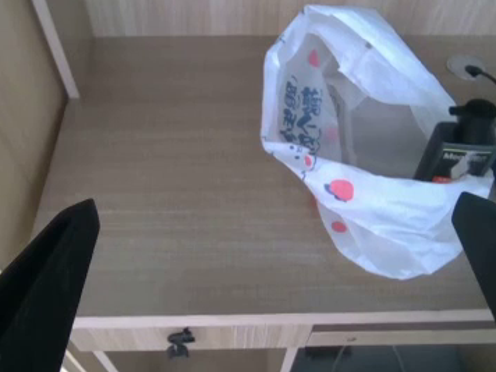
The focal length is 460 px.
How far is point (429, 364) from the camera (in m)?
1.172
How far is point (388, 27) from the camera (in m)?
0.523
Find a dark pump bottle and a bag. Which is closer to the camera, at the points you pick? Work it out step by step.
Dark pump bottle: pixel (464, 138), depth: about 47.3 cm
Bag: pixel (357, 103), depth: about 63.8 cm
Comparison: 47.3 < 63.8
Closer to the camera: dark pump bottle
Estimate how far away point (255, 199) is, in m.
0.558
